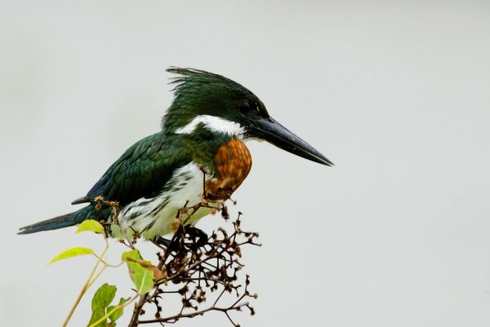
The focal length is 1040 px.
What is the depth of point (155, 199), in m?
0.78
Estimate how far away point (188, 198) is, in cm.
77.0
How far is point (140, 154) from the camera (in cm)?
79.7
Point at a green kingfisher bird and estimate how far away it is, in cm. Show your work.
Pixel: (185, 158)
Edge pixels: (19, 231), (264, 106)
Apparent size = sqrt((264 - 19)^2 + (231 - 106)^2) = 275 px
Physical size: about 20.8 cm
Distance from the camera = focal length * physical size / apparent size = 1040 * 20.8 / 275 = 78.7 cm
